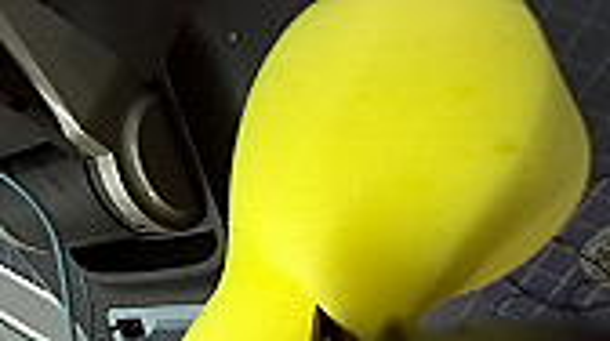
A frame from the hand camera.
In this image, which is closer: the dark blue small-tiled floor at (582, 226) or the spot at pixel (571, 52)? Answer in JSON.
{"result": "spot at pixel (571, 52)"}

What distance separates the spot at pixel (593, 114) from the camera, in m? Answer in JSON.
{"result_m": 0.461}

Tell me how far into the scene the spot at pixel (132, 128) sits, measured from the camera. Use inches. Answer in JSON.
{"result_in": 8.9}

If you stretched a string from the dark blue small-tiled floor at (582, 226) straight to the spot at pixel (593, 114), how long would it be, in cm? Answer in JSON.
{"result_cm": 18.7}

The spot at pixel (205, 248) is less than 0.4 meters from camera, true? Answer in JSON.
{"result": true}

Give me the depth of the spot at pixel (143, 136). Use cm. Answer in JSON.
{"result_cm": 23.0}

